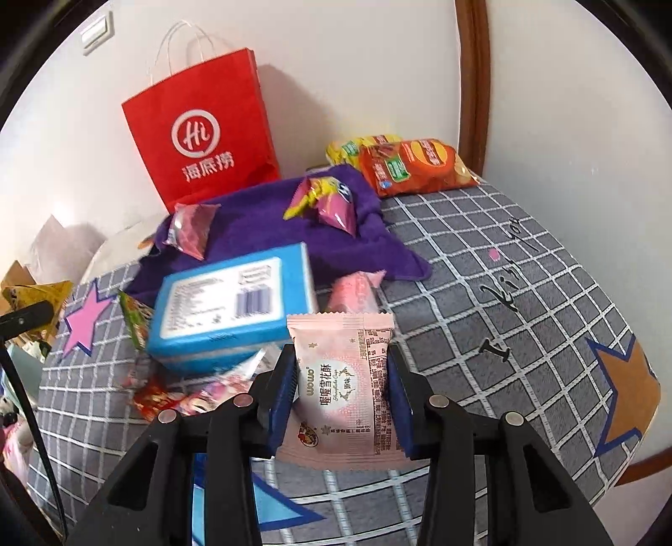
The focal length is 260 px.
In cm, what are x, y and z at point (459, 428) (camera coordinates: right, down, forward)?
(3.5, 4.3, 6.3)

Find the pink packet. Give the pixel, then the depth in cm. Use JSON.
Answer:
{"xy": [346, 386], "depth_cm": 10.3}

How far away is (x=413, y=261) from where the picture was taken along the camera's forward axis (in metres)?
0.264

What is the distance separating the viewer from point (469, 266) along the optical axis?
267 millimetres

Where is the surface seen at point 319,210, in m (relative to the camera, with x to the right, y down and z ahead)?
(-0.026, -0.092, 0.304)

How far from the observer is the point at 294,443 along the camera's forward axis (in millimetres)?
94

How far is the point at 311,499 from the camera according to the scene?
134 mm

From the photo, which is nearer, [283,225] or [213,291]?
[213,291]

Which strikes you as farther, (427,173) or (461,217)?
(427,173)

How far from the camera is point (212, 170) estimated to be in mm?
369

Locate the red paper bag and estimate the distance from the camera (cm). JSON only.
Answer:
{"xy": [201, 125], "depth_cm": 30.5}

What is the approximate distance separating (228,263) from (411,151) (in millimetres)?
328

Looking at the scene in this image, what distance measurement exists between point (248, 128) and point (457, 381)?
1.423 ft

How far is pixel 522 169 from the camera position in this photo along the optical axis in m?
0.426

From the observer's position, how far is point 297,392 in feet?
0.338

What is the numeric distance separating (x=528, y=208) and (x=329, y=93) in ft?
1.639

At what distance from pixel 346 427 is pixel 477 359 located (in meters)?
0.152

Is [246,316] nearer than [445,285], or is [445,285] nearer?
[246,316]

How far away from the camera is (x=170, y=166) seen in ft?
1.108
